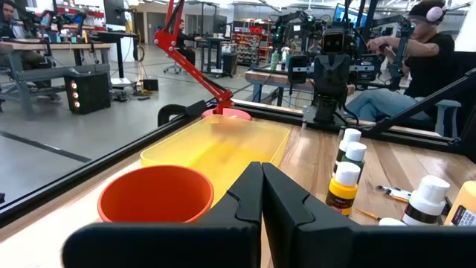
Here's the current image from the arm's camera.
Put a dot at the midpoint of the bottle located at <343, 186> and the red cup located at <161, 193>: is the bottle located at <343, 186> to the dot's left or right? right
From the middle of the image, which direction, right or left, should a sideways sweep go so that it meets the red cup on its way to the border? left
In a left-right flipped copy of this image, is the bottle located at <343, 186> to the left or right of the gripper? left
